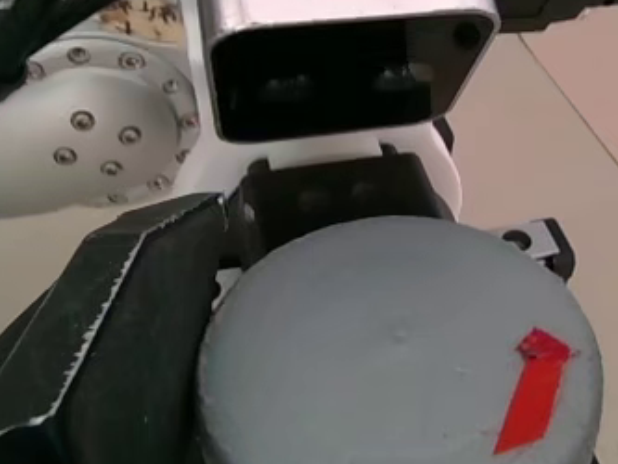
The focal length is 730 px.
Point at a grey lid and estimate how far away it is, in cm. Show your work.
Position in the image: (360, 370)
Edge pixels: (207, 339), (598, 419)
Apparent size = √((598 − 207)² + (419 − 339)²) = 399 px
Real size ≈ 4.7 cm
Depth = focal length × real size / apparent size = 730 × 4.7 / 399 = 8.6 cm
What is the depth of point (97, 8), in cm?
12.7
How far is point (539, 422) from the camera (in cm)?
8.0
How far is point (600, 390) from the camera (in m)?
0.085
